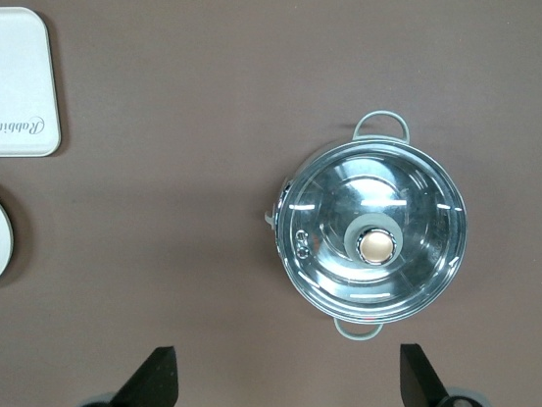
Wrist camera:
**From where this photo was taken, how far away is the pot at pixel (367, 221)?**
448 millimetres, roughly.

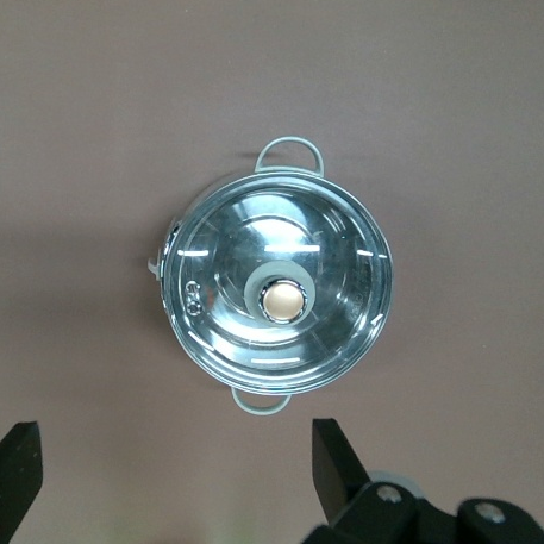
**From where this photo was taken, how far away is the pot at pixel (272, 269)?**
452 millimetres, roughly.

